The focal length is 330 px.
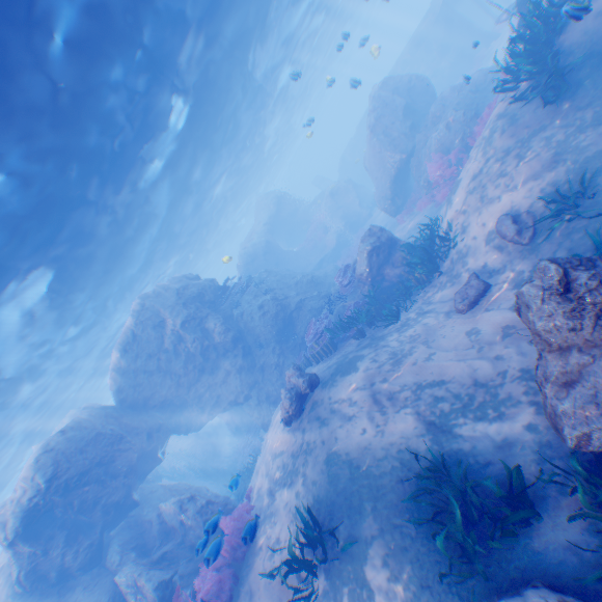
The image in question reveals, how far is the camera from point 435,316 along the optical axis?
10103mm

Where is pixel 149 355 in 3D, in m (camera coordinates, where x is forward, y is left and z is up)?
(15.74, 7.17, -2.62)

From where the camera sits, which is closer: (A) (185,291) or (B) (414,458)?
(B) (414,458)

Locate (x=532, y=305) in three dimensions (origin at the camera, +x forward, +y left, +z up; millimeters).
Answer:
(5005, -3513, -80)

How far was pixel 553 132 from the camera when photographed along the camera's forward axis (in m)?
8.82

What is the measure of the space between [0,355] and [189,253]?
2153cm

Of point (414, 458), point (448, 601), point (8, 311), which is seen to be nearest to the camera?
point (448, 601)

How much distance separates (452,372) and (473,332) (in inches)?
52.4

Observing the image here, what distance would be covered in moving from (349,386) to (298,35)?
27.0 metres

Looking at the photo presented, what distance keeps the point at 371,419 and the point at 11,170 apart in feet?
37.9

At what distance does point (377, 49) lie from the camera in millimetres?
22287

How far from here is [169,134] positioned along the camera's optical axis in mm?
16034

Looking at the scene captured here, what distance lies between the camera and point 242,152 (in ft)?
97.9

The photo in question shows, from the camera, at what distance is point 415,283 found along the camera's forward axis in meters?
12.2

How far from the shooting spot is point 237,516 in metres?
9.48

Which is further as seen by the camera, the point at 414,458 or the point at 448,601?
the point at 414,458

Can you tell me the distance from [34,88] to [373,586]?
1328 centimetres

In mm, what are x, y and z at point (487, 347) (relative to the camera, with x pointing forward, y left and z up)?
(7584, -4293, -1078)

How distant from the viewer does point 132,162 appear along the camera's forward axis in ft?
47.5

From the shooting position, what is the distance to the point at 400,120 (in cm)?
2037

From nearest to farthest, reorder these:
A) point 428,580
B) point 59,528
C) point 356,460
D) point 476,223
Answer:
point 428,580
point 356,460
point 476,223
point 59,528

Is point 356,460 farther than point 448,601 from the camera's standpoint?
Yes

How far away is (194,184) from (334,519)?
22.2 m
